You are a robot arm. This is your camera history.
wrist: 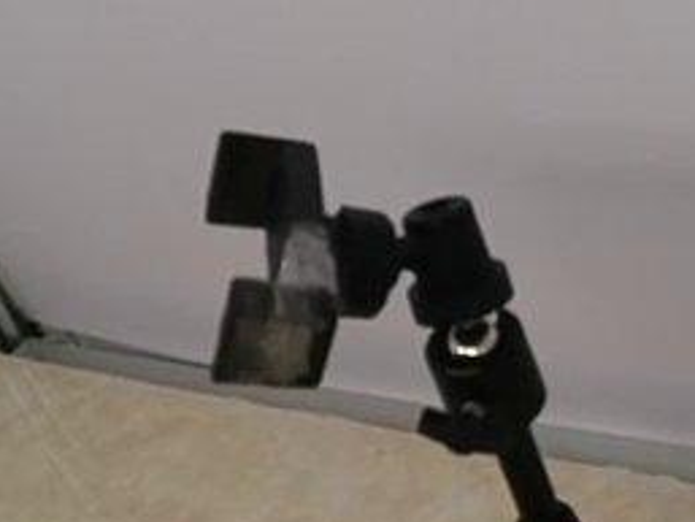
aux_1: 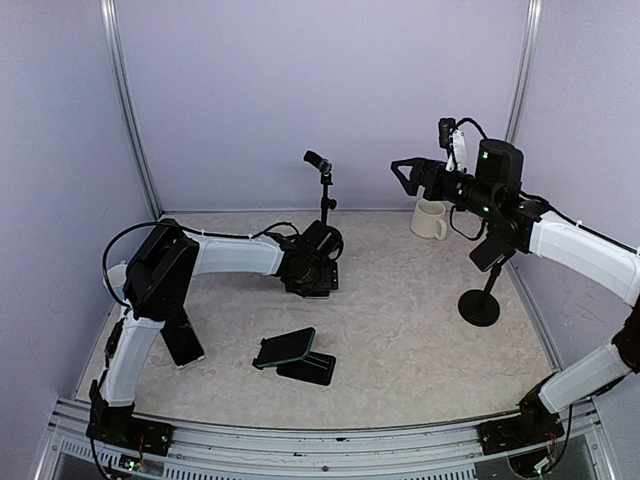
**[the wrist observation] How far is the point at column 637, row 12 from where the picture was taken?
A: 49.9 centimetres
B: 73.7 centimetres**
A

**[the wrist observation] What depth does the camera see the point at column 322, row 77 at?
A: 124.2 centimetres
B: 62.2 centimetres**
B

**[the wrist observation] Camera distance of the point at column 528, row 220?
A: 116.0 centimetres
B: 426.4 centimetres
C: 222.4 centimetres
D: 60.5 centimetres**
D

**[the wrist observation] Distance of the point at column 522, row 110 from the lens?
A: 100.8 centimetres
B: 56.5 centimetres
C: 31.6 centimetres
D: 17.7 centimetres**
B

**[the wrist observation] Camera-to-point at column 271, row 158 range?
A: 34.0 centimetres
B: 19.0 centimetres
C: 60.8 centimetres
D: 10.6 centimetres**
A

